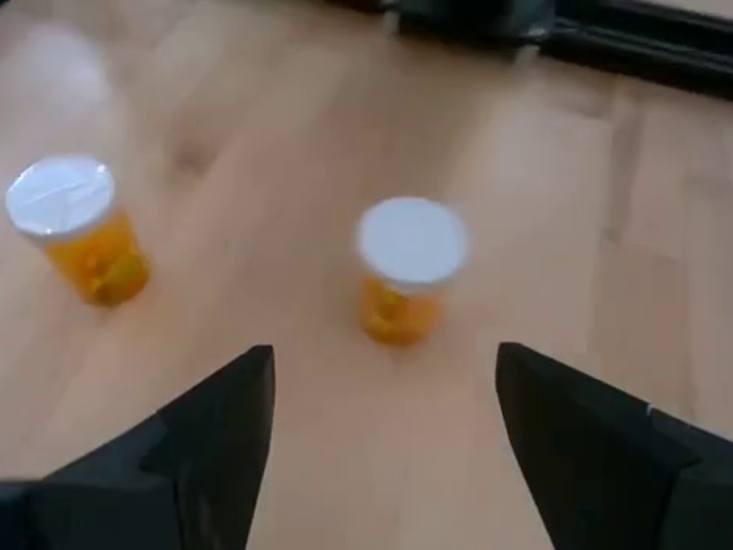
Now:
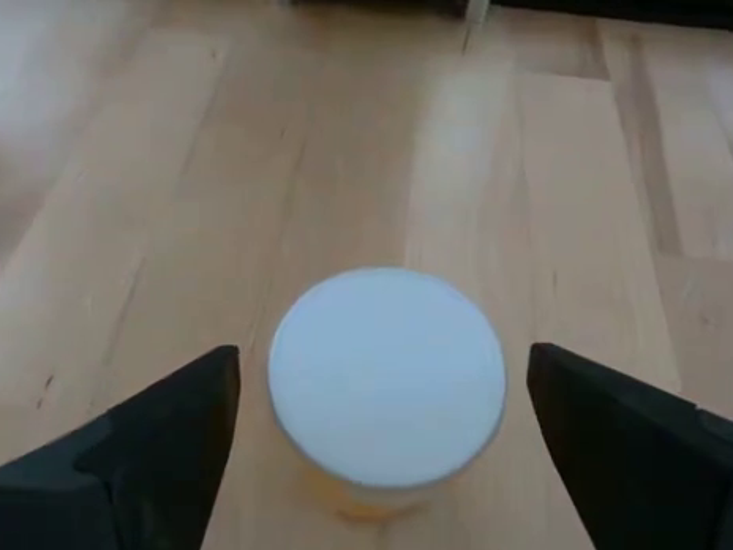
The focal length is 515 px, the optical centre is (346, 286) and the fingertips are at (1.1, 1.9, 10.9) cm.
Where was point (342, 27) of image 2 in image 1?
[427, 58]
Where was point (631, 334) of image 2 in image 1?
[570, 285]
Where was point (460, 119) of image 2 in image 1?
[498, 134]
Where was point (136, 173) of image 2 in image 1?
[281, 136]
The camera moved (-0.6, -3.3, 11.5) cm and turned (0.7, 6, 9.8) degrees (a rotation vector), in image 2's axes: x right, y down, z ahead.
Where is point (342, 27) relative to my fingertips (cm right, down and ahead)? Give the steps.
Same point in image 1: (427, 58)
Lens distortion: small
With the camera's turn undone = (427, 58) rotated by (-0.7, -6, -9.8) degrees = (334, 61)
Parallax in y = 61 − 27 = 34 px
Pixels from centre = 61 − 286 = -225 px
Depth = (focal length × move down − pixels from centre × move ahead) ÷ parallax = (515 × (-3.3) − (-225) × 11.5) ÷ 34 = (-1699.5 − (-2587.5)) ÷ 34 = 888 ÷ 34 = 26.1 cm
Right of the camera ≈ -0.3 cm
Down from the camera ≈ -13.2 cm
From the fingertips = (right, down, depth) − fingertips = (-0.3, -13.2, 26.1) − (1.1, 1.9, 10.9) = (-1.4, -15.1, 15.2) cm
Would closing now pinch that exact spot? no
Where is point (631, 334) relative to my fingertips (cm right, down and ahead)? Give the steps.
Same point in image 1: (570, 285)
Lens distortion: small
With the camera's turn undone = (570, 285) rotated by (-0.7, -6, -9.8) degrees = (506, 259)
Parallax in x = 506 − 631 = -125 px
Pixels from centre = 506 − 346 = 160 px
Depth = (focal length × move right − pixels from centre × move ahead) ÷ parallax = (515 × (-0.6) − 160 × 11.5) ÷ (-125) = (-309 − 1840) ÷ (-125) = -2149 ÷ (-125) = 17.2 cm
Right of the camera = (x − centre x) × depth ÷ focal length = (631 − 346) × 17.2 ÷ 515 = 9.5 cm
Down from the camera = (y − centre y) × depth ÷ focal length = (334 − 286) × 17.2 ÷ 515 = 1.6 cm
From the fingertips = (right, down, depth) − fingertips = (9.5, 1.6, 17.2) − (1.1, 1.9, 10.9) = (8.4, -0.3, 6.3) cm
Would closing now pinch that exact spot? no
